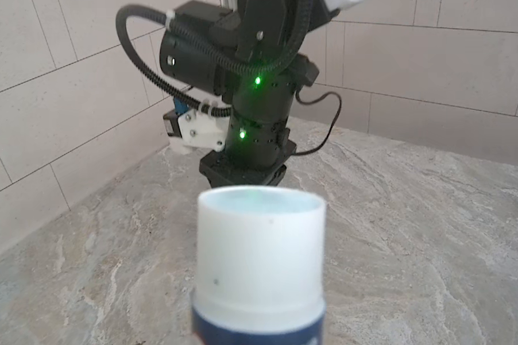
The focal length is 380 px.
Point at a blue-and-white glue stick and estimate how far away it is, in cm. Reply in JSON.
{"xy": [260, 225], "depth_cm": 6.1}
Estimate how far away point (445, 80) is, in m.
0.662
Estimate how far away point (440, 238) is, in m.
0.489
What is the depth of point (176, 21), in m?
0.338
